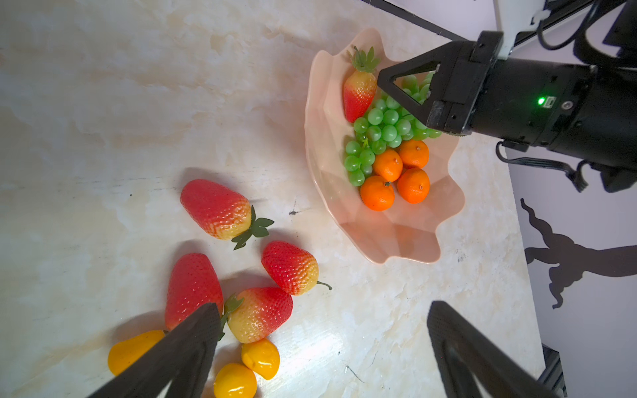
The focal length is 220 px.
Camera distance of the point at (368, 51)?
9.7 inches

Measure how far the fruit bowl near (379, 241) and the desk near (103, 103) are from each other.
10.7 inches

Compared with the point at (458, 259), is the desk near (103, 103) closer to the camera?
yes

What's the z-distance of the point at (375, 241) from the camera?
9.5 inches

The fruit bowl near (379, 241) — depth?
9.7 inches

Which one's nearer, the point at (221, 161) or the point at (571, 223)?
the point at (221, 161)

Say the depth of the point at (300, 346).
9.1 inches

